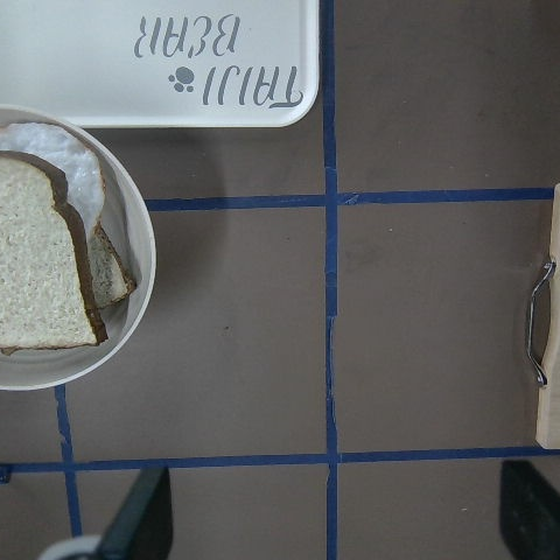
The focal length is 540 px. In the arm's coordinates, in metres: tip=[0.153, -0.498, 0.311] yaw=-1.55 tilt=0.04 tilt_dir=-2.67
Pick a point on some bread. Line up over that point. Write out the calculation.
Bread: at (7, 233)
Going straight down, the gripper lands at: (300, 295)
Error right in the image ≈ -0.189 m
Error up in the image ≈ 0.065 m
Image right, in the arm's axes = (cos(yaw), sin(yaw)) = (cos(-1.55), sin(-1.55)) = (0.021, -1.000)
Image up, in the arm's axes = (-sin(yaw), cos(yaw)) = (1.000, 0.021)
Move = error right · image right + error up · image up = -0.189 · (0.021, -1.000) + 0.065 · (1.000, 0.021) = (0.061, 0.190) m
New position = tip + move = (0.153, -0.498) + (0.061, 0.190) = (0.214, -0.308) m
Length of the move = √(0.061² + 0.190²) = 0.200 m
Lined up to begin with (within 0.02 m)? 0.200 ≥ 0.02, so no
